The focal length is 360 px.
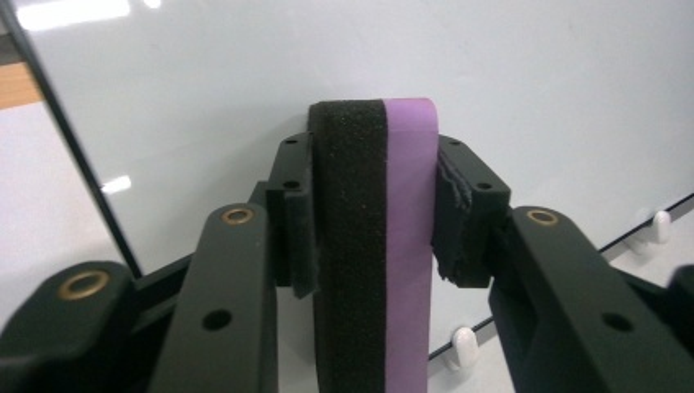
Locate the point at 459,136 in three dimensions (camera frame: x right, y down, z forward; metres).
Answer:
(0.049, -0.026, 0.155)

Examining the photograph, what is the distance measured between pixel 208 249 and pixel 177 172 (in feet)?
0.183

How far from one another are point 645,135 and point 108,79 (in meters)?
0.271

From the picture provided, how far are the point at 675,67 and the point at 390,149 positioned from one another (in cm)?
23.0

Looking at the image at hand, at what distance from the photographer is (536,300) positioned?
0.061 metres

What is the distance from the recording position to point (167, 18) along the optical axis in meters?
0.101

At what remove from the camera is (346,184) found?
9.1cm

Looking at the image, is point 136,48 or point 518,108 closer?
point 136,48

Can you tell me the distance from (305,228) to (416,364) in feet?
0.210

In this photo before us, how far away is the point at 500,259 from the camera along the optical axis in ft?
0.254

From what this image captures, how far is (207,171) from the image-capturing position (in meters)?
0.114

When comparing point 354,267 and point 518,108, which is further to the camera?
point 518,108

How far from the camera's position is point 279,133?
0.398 ft

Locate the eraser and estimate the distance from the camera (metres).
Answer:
(377, 246), 0.098 metres

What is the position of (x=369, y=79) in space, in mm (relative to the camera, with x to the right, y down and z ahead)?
(8, -44, 132)

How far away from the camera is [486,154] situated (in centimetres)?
16.3

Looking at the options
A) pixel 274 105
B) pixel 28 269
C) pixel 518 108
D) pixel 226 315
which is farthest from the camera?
pixel 28 269

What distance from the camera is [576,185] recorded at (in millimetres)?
194
